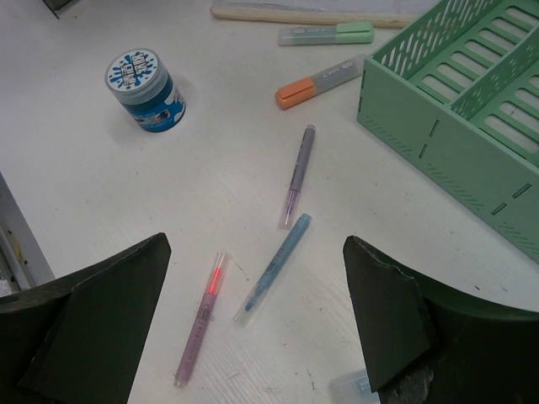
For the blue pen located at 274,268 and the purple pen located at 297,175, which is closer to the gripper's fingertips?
blue pen
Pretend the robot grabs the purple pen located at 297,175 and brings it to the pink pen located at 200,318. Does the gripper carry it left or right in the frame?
left
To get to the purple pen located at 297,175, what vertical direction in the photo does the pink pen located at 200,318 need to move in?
up
